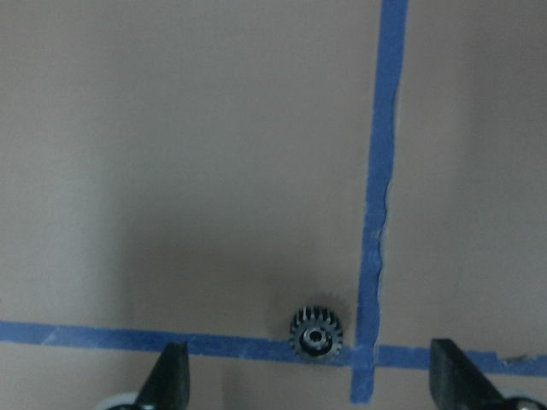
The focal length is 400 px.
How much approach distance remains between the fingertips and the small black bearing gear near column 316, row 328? 0.6 centimetres ahead.
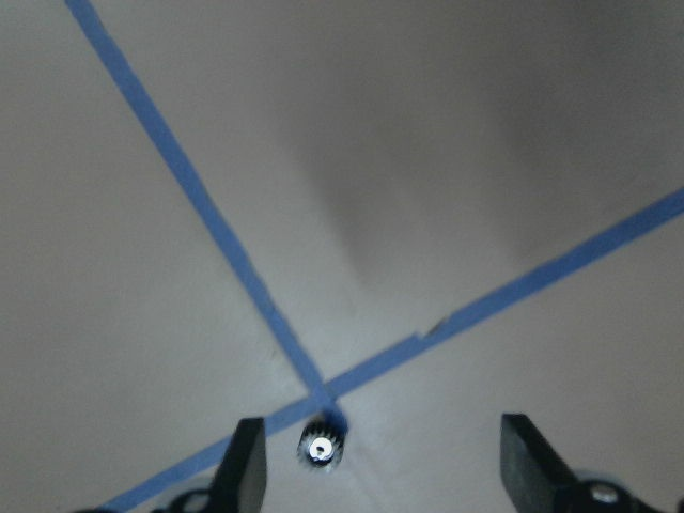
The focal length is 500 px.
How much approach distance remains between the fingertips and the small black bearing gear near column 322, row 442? 7.7 centimetres ahead.
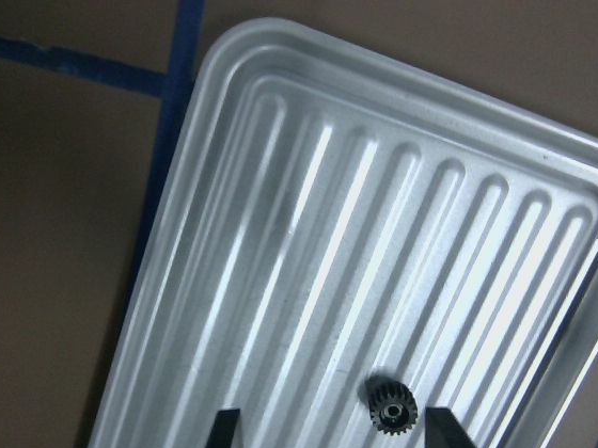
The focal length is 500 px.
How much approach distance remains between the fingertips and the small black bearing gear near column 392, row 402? 6.2 centimetres ahead.
